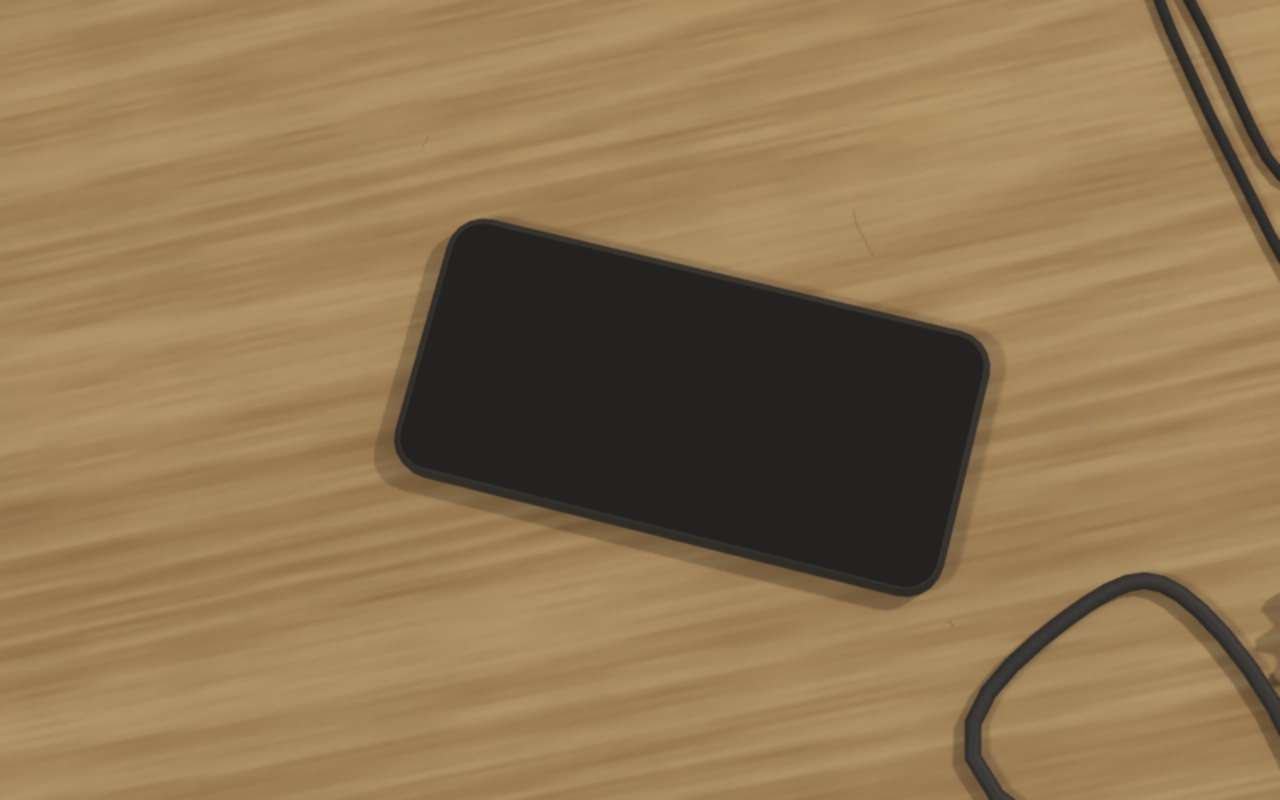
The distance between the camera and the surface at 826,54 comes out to 69 centimetres.
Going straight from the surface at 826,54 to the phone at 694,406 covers 11 centimetres.
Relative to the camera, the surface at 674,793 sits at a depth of 65 centimetres.
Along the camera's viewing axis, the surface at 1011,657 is 65 centimetres out.
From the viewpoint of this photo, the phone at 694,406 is 66 centimetres away.
